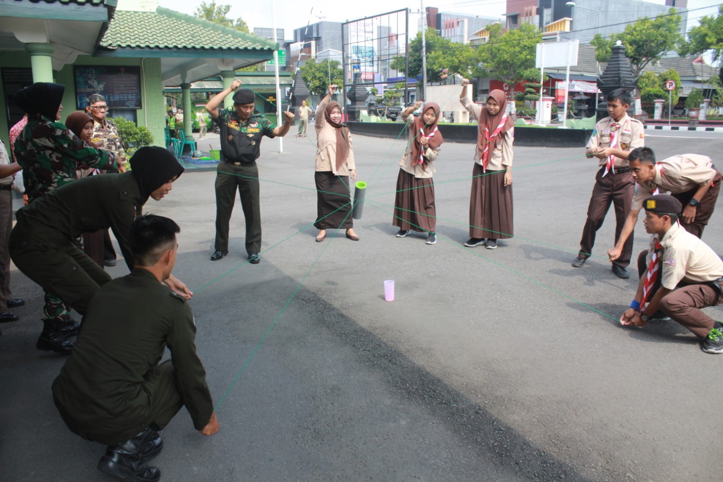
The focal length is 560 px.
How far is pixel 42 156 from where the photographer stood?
168 inches

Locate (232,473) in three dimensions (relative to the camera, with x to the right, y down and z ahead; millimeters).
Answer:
(-652, 1176, 2852)

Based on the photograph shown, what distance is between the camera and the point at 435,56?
62438mm

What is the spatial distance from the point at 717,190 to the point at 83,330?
16.8 ft

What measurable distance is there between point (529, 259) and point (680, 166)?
6.81ft

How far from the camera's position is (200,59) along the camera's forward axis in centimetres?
1562

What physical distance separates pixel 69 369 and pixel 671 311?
13.1 ft

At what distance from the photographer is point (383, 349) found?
426 cm

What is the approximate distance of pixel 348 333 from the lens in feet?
15.0

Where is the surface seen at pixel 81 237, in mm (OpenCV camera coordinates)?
(-2570, -36, 5180)

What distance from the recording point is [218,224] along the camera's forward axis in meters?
6.69

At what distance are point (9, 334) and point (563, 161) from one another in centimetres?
1461

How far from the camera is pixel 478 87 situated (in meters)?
58.9

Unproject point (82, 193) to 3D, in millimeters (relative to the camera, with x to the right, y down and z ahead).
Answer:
(-1722, -293, 3486)

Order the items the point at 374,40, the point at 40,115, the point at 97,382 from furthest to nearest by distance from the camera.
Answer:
the point at 374,40 → the point at 40,115 → the point at 97,382

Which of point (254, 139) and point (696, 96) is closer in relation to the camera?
point (254, 139)

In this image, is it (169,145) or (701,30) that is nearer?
(169,145)

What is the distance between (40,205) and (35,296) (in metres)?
2.38

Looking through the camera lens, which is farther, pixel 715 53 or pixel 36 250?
pixel 715 53

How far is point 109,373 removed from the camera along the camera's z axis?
2.58 m

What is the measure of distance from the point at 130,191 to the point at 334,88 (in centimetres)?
409

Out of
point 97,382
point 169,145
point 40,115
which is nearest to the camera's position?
point 97,382

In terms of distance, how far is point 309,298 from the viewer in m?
5.42
